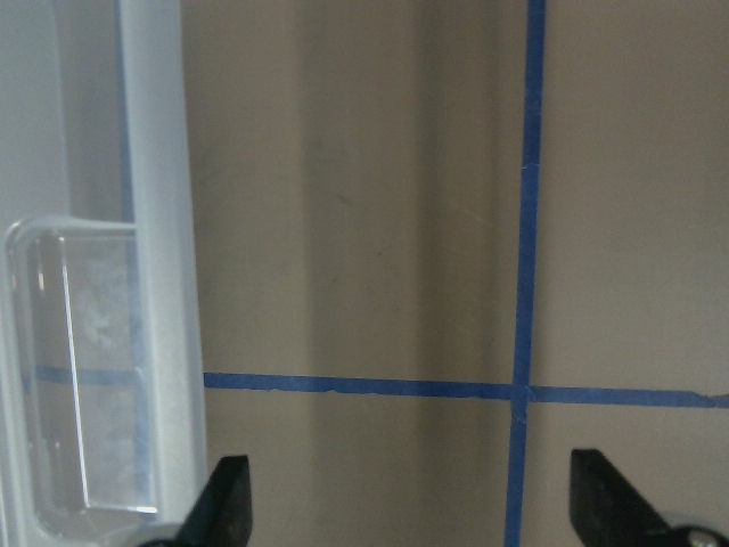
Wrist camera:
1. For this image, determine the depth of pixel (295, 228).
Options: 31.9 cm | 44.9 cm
31.9 cm
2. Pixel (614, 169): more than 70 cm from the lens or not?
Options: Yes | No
No
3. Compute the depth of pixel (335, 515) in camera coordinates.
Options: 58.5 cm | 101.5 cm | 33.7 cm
33.7 cm
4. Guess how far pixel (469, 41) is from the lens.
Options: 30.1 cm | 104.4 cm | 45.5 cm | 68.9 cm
30.1 cm
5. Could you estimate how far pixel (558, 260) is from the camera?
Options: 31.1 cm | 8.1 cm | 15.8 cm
31.1 cm
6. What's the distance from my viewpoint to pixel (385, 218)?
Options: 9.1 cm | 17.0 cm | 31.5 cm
31.5 cm
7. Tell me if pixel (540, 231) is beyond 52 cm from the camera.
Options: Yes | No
No
